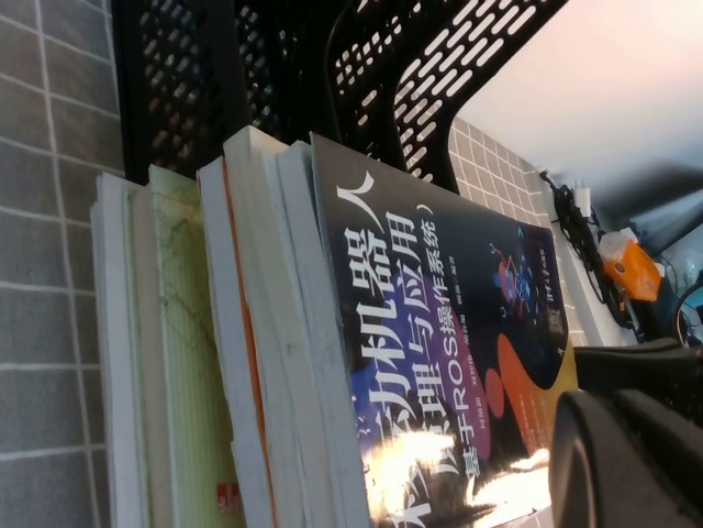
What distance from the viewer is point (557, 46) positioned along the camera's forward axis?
814 mm

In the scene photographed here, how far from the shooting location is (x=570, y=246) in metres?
1.154

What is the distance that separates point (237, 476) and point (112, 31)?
0.334m

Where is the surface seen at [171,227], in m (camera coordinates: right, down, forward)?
(-0.081, -0.021, 0.307)

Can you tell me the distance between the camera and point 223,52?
1.220 feet

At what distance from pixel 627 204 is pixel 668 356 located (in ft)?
3.865

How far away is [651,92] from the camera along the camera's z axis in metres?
1.006

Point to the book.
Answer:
(438,331)

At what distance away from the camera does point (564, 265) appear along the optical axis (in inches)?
43.18

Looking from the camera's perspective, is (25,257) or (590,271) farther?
(590,271)

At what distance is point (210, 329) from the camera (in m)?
0.305

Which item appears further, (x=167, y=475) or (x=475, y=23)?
(x=475, y=23)

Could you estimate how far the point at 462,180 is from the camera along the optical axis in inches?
33.82

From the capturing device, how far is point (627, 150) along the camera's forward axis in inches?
47.63

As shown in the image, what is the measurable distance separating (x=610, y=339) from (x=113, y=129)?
92.6cm

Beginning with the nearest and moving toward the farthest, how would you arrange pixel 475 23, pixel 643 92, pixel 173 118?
1. pixel 173 118
2. pixel 475 23
3. pixel 643 92

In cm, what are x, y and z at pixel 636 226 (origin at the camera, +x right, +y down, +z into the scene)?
(67.8, -10.9, 156.7)

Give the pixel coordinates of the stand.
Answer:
(328, 77)

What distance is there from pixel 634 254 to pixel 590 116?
12.28 inches
